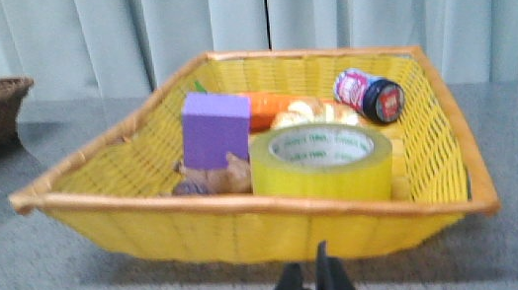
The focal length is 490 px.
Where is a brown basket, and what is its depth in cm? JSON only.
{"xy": [9, 92], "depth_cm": 56.4}
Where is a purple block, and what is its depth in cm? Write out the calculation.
Pixel: (215, 119)
Edge pixels: (183, 129), (247, 133)
Size in the image = √((247 − 183)² + (133 − 129)²) = 64 px
Actual size ≈ 5.7 cm
Distance from the camera = focal length × actual size ÷ size in the image = 490 × 5.7 ÷ 64 = 43.6 cm
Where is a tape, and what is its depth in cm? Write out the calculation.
Pixel: (348, 164)
Edge pixels: (251, 156), (391, 164)
Size in the image = √((391 − 251)² + (164 − 156)²) = 140 px
Actual size ≈ 10.3 cm
Distance from the camera = focal length × actual size ÷ size in the image = 490 × 10.3 ÷ 140 = 36.0 cm
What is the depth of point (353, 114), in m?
0.494
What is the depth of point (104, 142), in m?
0.400
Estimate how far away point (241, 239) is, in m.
0.312
